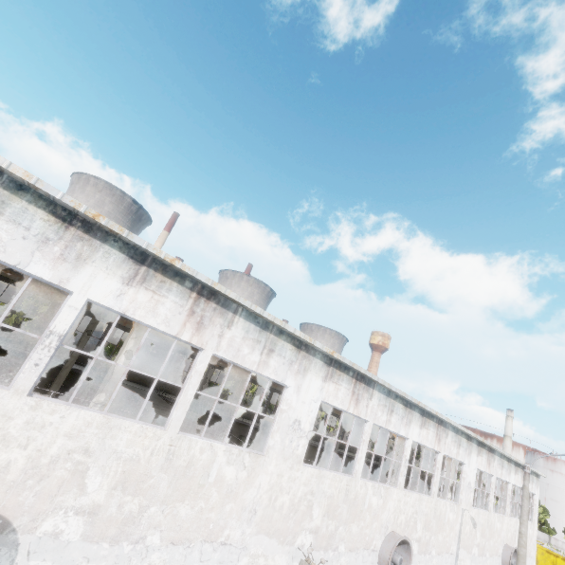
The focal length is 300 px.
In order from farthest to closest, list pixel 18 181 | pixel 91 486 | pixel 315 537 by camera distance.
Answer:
1. pixel 315 537
2. pixel 91 486
3. pixel 18 181

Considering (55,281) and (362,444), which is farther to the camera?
(362,444)

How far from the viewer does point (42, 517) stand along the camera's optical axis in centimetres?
727

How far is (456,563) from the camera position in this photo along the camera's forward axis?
19738 mm

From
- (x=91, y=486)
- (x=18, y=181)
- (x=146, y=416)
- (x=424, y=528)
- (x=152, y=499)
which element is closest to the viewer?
(x=18, y=181)

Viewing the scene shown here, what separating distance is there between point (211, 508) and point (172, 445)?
2722 mm

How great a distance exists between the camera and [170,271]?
376 inches

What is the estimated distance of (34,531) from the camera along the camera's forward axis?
717cm

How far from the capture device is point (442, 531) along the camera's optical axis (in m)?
18.9

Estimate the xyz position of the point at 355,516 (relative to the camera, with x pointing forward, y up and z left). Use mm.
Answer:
(14125, -10909, -3421)

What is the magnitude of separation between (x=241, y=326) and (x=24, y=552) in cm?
763

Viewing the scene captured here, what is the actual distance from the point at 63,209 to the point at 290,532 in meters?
13.7

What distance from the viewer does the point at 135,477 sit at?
8557 millimetres

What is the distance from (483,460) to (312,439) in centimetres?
1882

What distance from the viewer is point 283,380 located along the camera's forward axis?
39.5ft

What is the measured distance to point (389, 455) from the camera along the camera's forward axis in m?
43.6

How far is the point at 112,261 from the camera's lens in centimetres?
856

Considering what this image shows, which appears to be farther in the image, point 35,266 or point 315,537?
point 315,537

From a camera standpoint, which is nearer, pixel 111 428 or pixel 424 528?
pixel 111 428

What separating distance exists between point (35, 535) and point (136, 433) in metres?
2.82

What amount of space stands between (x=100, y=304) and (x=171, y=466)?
5317 millimetres

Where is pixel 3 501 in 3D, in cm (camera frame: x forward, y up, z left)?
(687, -502, 637)

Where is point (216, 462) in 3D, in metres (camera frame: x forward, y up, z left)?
(10.08, -6.01, 2.20)
